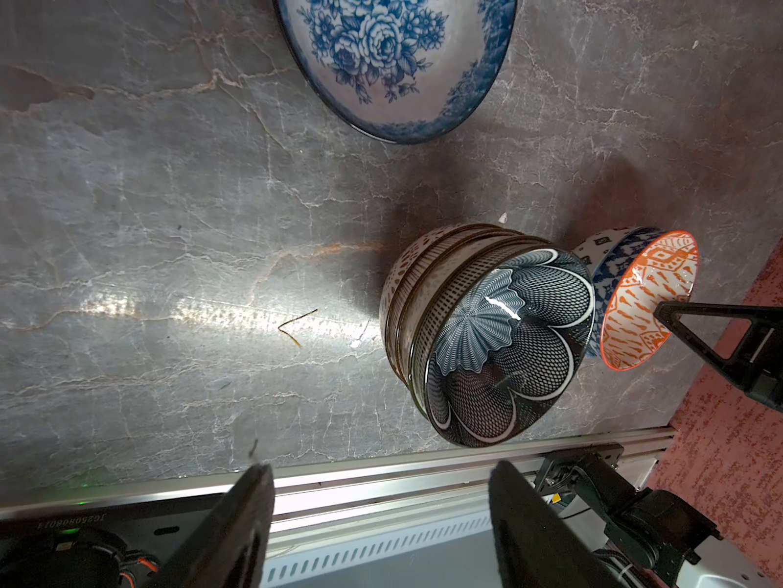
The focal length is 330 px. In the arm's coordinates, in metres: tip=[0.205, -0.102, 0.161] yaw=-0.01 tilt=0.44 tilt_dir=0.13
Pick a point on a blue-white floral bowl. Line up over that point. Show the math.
Blue-white floral bowl: at (398, 62)
Going straight down, the gripper lands at: (285, 286)
Error right in the picture ≈ 0.077 m
Error up in the picture ≈ 0.122 m
Picture right, in the arm's axes = (cos(yaw), sin(yaw)) = (cos(-0.01), sin(-0.01)) = (1.000, -0.010)
Picture up, in the arm's axes = (-sin(yaw), cos(yaw)) = (0.010, 1.000)
Move = error right * picture right + error up * picture up = 0.077 * (1.000, -0.010) + 0.122 * (0.010, 1.000) = (0.078, 0.121) m
Target = tip + move = (0.205, -0.102) + (0.078, 0.121) = (0.283, 0.019) m
Distance to move = sqrt(0.078^2 + 0.121^2) = 0.144 m
Lined up before the move (within 0.02 m)? 0.144 >= 0.02, so no
